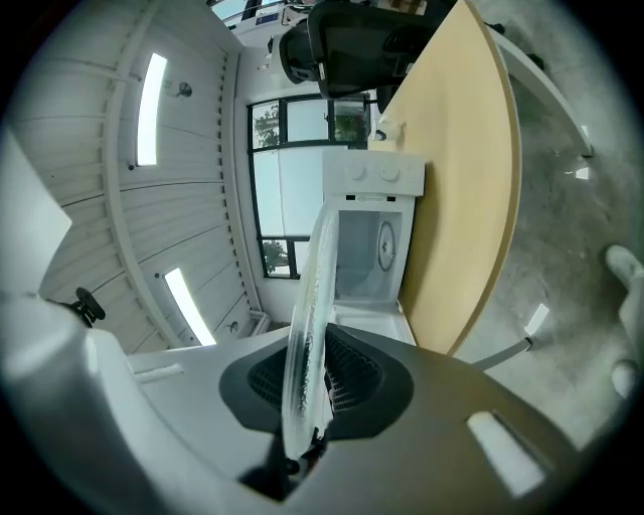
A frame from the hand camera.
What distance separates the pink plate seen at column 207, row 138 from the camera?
I can't spot any pink plate.
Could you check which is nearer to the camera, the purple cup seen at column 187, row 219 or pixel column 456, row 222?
I don't see a purple cup.
